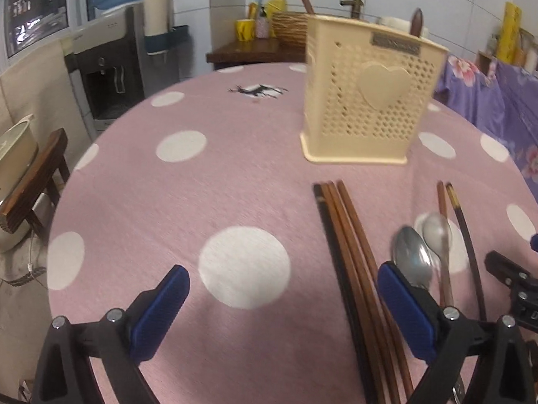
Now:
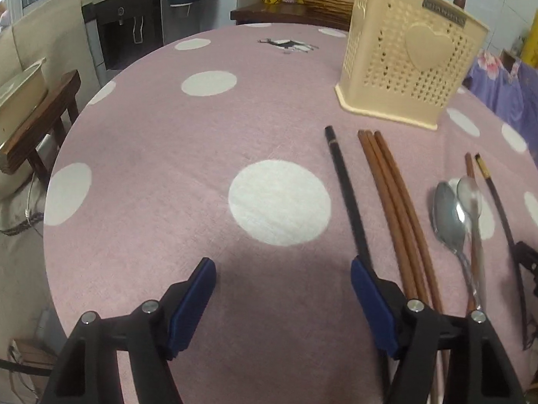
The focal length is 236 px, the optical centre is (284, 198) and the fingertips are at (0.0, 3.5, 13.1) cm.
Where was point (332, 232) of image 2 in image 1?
[291, 292]
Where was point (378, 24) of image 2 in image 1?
[328, 72]
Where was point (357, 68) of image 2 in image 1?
[315, 119]
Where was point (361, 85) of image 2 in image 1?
[321, 135]
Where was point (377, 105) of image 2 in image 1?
[340, 151]
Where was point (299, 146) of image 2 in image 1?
[262, 209]
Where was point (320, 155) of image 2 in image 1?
[282, 217]
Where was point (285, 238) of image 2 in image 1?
[248, 302]
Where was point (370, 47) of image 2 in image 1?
[323, 97]
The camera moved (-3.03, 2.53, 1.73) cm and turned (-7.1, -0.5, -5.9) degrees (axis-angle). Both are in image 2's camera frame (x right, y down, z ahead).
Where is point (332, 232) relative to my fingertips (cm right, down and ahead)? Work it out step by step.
Match in image 1: (291, 292)
Lens distortion: small
With the camera's turn undone = (291, 292) rotated by (7.1, 0.5, 5.9) degrees = (285, 260)
Disparity in x = 285 − 332 = -47 px
Pixels from centre = 285 − 284 = 1 px
Depth = (focal length × move right − pixels from centre × move ahead) ÷ disparity = (236 × (-3.03) − 1 × 1.73) ÷ (-47) = (-715.08 − 1.73) ÷ (-47) = -716.81 ÷ (-47) = 15.3 cm
Right of the camera = (x − centre x) × depth ÷ focal length = (332 − 284) × 15.3 ÷ 236 = 3.1 cm
Down from the camera = (y − centre y) × depth ÷ focal length = (232 − 198) × 15.3 ÷ 236 = 2.2 cm
From the fingertips = (right, down, depth) − fingertips = (3.1, 2.2, 15.3) − (0.0, 3.5, 13.1) = (3.1, -1.3, 2.2) cm
Between the fingers? no
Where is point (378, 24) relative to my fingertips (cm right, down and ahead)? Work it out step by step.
Match in image 1: (328, 72)
Lens distortion: too large to triangulate
Estimated depth ≈ 15.4 cm
Right of the camera ≈ 8.3 cm
Down from the camera ≈ -15.4 cm
From the fingertips = (right, down, depth) − fingertips = (8.3, -15.4, 15.4) − (0.0, 3.5, 13.1) = (8.3, -18.9, 2.3) cm
Between the fingers? no
